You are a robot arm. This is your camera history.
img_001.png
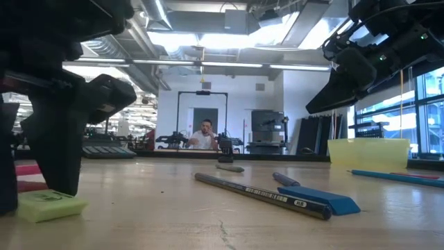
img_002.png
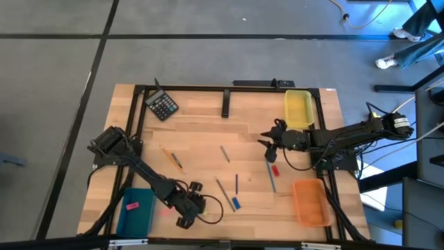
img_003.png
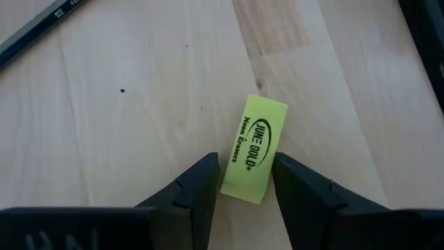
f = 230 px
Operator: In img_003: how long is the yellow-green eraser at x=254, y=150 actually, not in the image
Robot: The true length of the yellow-green eraser at x=254, y=150, not its pixel size, is 48 mm.
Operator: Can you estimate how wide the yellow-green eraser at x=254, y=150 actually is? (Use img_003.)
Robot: The width across the yellow-green eraser at x=254, y=150 works out to 20 mm.
